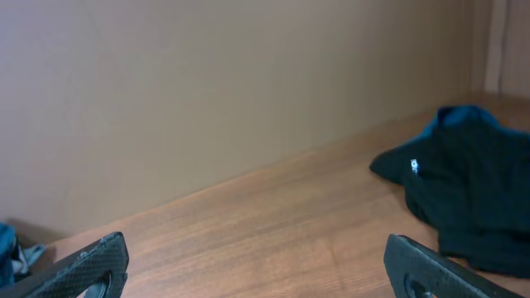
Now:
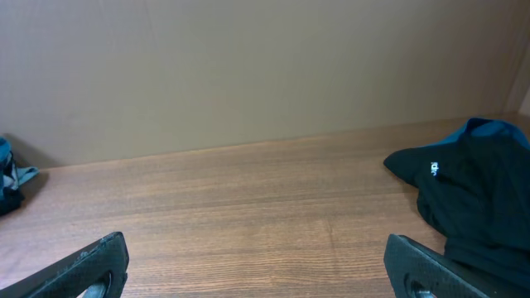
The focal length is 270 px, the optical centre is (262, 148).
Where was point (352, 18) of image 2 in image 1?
[309, 41]
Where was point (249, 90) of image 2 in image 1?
[230, 126]
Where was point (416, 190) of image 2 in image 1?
[403, 189]
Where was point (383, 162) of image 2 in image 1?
[369, 167]
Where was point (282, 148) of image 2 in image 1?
[274, 173]
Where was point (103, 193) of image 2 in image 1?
hidden
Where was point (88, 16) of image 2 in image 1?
[66, 94]
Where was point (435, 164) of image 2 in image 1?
[414, 161]
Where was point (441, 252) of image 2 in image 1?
[436, 248]
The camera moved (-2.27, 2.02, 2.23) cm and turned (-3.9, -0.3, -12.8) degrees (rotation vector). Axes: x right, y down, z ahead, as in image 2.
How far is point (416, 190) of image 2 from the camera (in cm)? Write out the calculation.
In image 1: (403, 189)
Lens distortion: small
Corrected for the turn = (403, 189) rotated by (3.9, 0.3, 12.8) degrees = (393, 201)
Parallax in x = 393 − 416 = -23 px
Pixels from centre = 393 − 262 = 131 px
Depth = (focal length × move right − pixels from centre × move ahead) ÷ parallax = (270 × (-2.27) − 131 × 2.23) ÷ (-23) = (-612.9 − 292.13) ÷ (-23) = -905.03 ÷ (-23) = 39.3 cm
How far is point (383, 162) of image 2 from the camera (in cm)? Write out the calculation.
In image 1: (369, 167)
Lens distortion: small
Corrected for the turn = (369, 167) rotated by (3.9, 0.3, 12.8) degrees = (365, 172)
Parallax in x = 365 − 383 = -18 px
Pixels from centre = 365 − 262 = 103 px
Depth = (focal length × move right − pixels from centre × move ahead) ÷ parallax = (270 × (-2.27) − 103 × 2.23) ÷ (-18) = (-612.9 − 229.69) ÷ (-18) = -842.59 ÷ (-18) = 46.8 cm
